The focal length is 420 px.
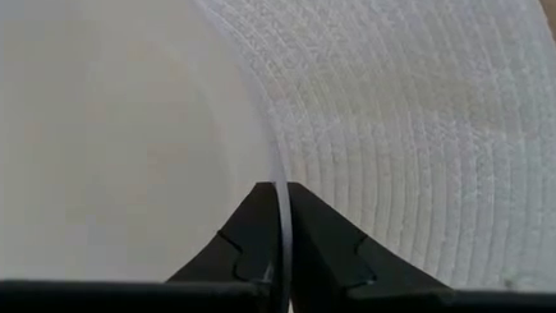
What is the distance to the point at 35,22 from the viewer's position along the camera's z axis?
126 millimetres

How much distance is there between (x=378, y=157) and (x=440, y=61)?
43 mm

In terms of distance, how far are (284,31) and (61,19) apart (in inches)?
3.25

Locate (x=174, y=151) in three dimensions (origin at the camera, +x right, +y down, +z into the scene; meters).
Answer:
(-0.036, -0.002, 0.139)

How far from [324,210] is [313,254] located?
0.019m

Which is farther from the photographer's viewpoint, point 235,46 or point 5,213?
point 235,46

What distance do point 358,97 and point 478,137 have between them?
46 millimetres

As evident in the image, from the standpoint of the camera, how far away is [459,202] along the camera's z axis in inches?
6.48

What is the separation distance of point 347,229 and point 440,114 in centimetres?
10.2

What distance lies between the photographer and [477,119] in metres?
0.163

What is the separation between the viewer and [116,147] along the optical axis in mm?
138

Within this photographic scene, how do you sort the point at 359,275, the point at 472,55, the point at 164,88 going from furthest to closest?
1. the point at 472,55
2. the point at 164,88
3. the point at 359,275

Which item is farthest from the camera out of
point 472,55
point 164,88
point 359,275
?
point 472,55

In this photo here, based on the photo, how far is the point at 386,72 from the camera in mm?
164

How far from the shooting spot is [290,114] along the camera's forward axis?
0.166 metres

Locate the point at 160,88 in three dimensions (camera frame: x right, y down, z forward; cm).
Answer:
(-4.0, -2.3, 13.6)

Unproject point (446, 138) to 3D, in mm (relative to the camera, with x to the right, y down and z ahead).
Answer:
(63, -7, 164)

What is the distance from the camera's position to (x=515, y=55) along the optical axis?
162 millimetres

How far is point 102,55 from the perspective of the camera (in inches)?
5.19

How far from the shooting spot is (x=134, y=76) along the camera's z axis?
0.134 meters

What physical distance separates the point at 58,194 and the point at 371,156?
0.117 metres

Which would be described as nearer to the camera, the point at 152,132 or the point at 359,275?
the point at 359,275

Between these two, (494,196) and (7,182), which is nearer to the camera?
(7,182)
